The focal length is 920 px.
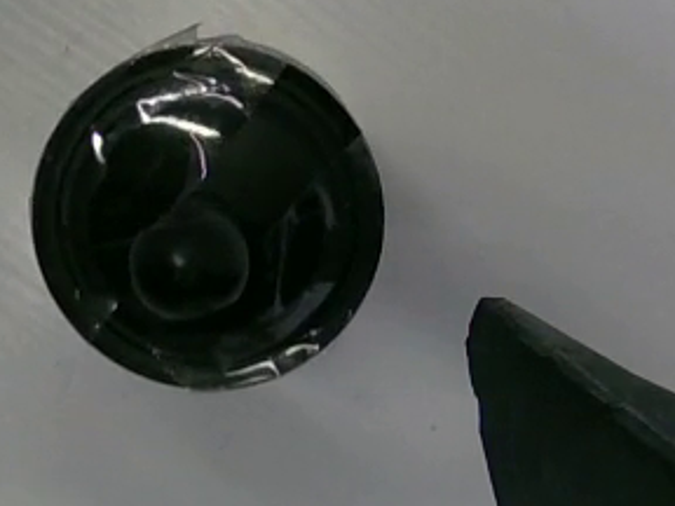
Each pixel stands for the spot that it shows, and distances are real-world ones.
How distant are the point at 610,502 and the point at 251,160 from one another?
0.075 meters

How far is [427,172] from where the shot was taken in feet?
0.853

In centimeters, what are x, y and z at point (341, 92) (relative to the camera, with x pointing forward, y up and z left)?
(25.4, 4.4, -0.1)

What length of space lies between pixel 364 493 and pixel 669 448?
199mm

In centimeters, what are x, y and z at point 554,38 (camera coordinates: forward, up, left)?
(25.4, 5.8, -5.8)

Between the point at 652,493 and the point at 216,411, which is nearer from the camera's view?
the point at 652,493

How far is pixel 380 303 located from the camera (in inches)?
10.54

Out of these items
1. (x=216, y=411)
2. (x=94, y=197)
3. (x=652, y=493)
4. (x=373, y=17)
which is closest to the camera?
(x=652, y=493)

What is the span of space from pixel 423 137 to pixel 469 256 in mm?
37

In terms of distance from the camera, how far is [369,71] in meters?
0.253

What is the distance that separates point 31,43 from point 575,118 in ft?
0.496

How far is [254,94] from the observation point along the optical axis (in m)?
0.147

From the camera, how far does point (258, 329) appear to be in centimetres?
14.9

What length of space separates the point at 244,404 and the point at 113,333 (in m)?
0.124

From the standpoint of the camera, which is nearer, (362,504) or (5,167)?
(5,167)

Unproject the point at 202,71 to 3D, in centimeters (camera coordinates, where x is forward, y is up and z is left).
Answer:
(14.7, 2.9, 2.2)

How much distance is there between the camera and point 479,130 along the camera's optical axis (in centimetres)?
25.8

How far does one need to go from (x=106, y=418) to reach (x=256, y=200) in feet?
0.487

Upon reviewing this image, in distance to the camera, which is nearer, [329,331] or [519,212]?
[329,331]

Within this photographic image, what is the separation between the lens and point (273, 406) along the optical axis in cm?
27.3

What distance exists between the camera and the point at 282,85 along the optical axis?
0.490ft

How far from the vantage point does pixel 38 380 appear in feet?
0.875

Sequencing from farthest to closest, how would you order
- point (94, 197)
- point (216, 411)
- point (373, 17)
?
point (216, 411) > point (373, 17) > point (94, 197)
